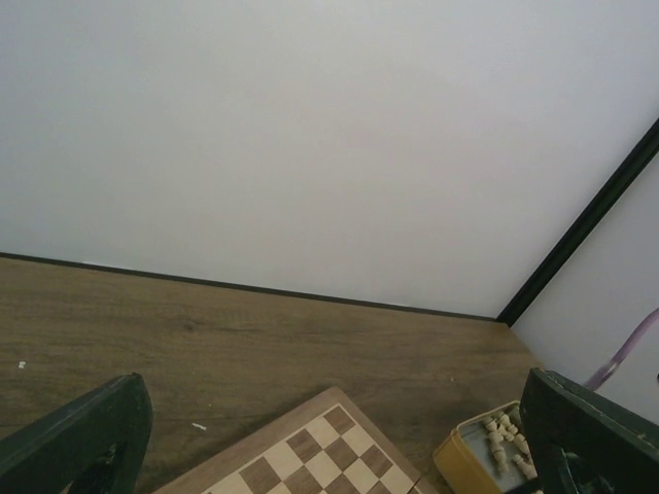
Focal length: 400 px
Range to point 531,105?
66.7 cm
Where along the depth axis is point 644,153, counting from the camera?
79.3 cm
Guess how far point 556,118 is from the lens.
70.1 cm
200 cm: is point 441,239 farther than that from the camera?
no
